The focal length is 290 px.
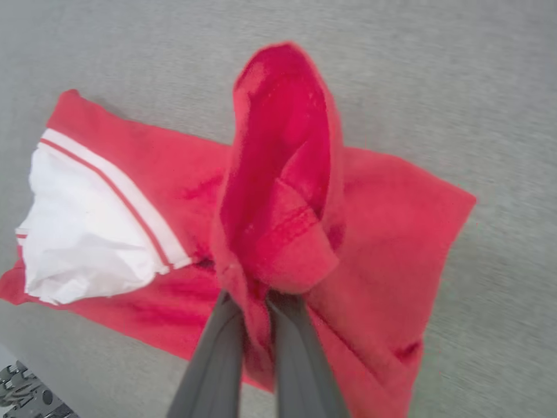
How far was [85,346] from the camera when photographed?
8.53 inches

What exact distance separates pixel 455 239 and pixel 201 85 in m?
0.20

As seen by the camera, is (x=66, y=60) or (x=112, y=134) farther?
(x=66, y=60)

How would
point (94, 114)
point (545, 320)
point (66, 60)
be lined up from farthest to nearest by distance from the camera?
point (66, 60)
point (94, 114)
point (545, 320)

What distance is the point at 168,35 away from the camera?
0.24m

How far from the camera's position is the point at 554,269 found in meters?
0.15

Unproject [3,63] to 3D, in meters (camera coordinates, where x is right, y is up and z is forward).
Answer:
(-0.336, 0.179, 0.310)

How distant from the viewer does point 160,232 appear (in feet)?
0.57

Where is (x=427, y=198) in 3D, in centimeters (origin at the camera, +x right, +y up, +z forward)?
(7.8, 0.6, 15.7)

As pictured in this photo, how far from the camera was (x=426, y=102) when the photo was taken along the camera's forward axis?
18.3 centimetres

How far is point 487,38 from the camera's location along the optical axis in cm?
18.7

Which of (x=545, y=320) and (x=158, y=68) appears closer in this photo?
(x=545, y=320)

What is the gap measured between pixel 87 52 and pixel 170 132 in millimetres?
166

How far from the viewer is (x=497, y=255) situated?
0.520ft

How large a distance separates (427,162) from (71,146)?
9.28 inches

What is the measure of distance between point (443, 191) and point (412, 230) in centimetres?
2.7

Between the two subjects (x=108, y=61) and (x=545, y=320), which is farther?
(x=108, y=61)

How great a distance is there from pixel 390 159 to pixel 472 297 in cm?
8.4

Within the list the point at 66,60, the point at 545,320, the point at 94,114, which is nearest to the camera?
the point at 545,320

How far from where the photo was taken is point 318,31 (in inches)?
8.27

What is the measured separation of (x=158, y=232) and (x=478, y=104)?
20.8 cm

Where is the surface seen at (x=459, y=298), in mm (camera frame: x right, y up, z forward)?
(96, -48, 158)

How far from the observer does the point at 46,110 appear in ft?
0.86
